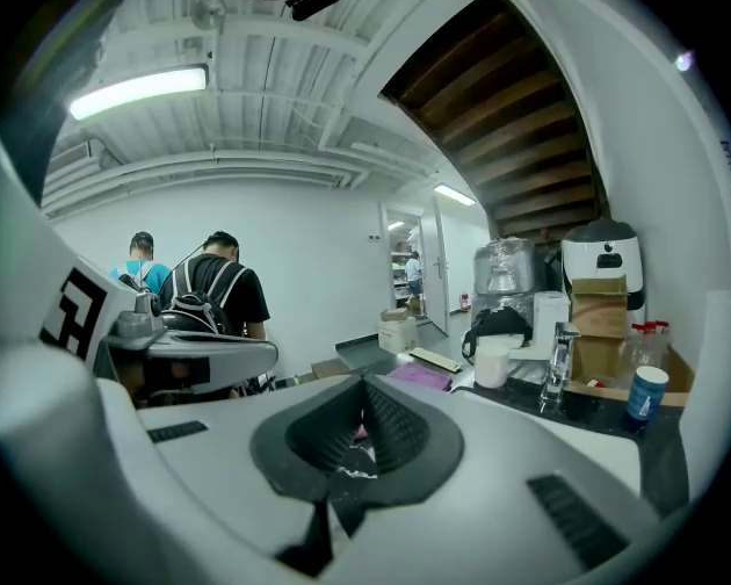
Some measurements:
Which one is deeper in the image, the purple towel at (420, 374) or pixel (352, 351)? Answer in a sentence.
Of pixel (352, 351) and the purple towel at (420, 374), the one farther from the camera is pixel (352, 351).
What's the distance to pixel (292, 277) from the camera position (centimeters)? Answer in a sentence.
In this image, the depth of pixel (292, 277) is roughly 196.7cm.
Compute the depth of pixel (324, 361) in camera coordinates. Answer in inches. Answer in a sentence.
Looking through the camera, pixel (324, 361) is about 84.2in away.
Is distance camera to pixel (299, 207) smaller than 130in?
yes
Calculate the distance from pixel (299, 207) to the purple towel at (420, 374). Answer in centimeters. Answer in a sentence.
Pixel (299, 207) and the purple towel at (420, 374) sit about 222.7cm from each other.
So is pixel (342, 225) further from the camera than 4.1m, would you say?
no
